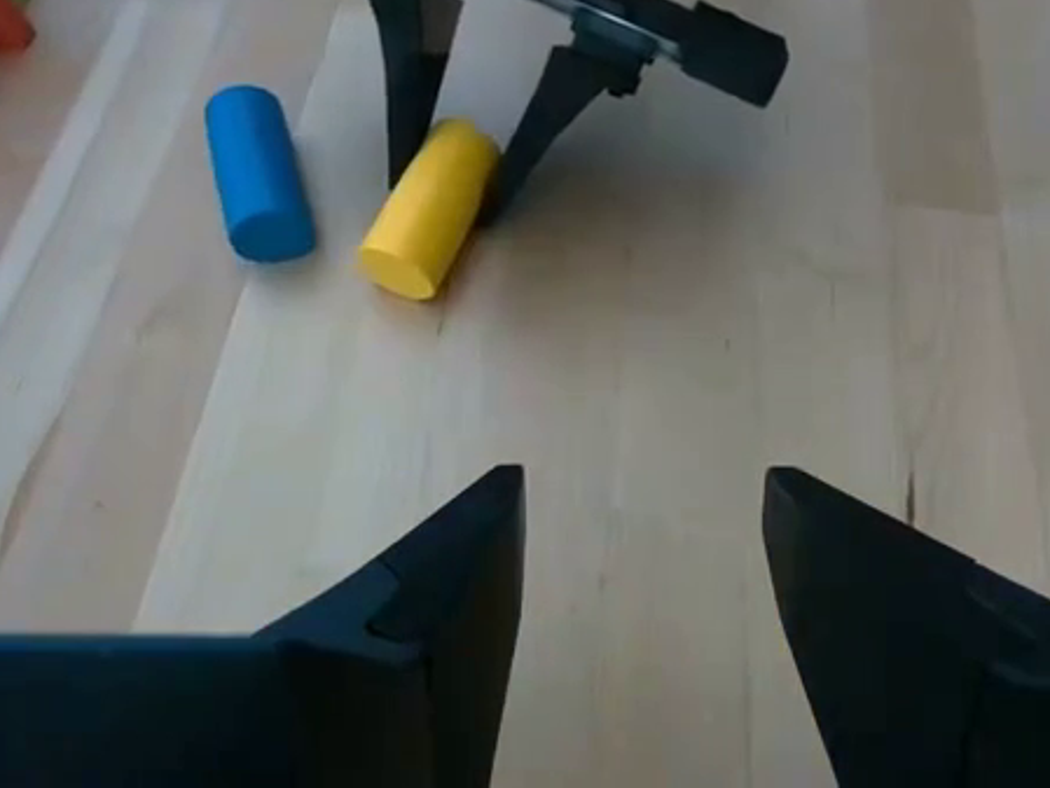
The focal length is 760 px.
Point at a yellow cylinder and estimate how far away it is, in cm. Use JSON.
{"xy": [426, 211], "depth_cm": 25.9}
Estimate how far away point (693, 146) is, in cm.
30.3
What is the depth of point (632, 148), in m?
0.302
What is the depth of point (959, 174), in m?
0.300
